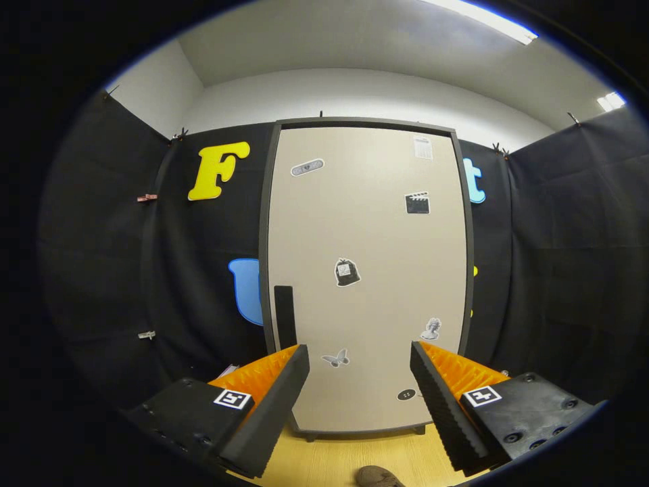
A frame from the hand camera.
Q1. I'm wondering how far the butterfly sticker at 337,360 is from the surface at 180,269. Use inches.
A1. Approx. 31.3 in.

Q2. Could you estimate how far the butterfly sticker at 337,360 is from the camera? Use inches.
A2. Approx. 13.2 in.

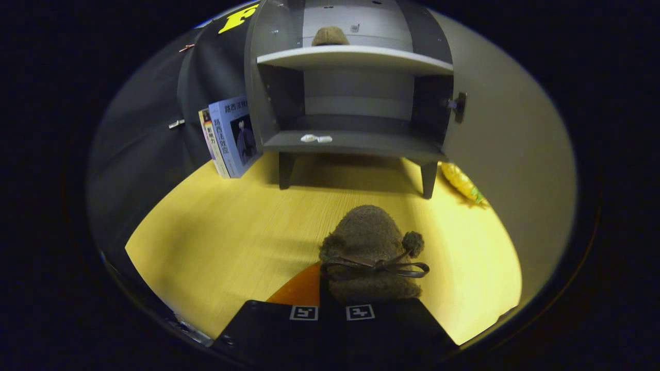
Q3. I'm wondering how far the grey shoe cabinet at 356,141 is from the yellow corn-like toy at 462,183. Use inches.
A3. Approx. 10.8 in.

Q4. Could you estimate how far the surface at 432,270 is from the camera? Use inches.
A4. Approx. 7.8 in.

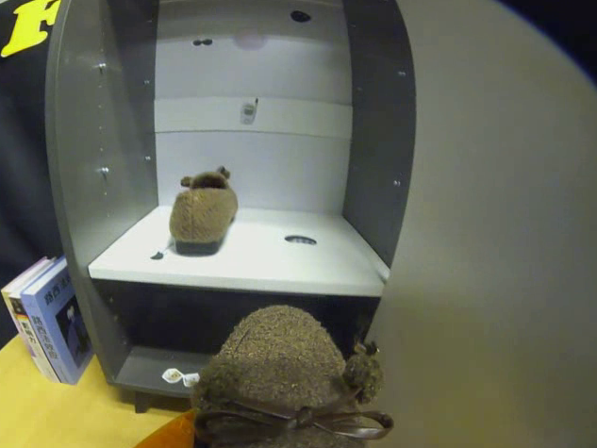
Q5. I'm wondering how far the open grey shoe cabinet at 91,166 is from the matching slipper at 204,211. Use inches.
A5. Approx. 5.4 in.

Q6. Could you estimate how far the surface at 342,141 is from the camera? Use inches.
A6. Approx. 21.1 in.

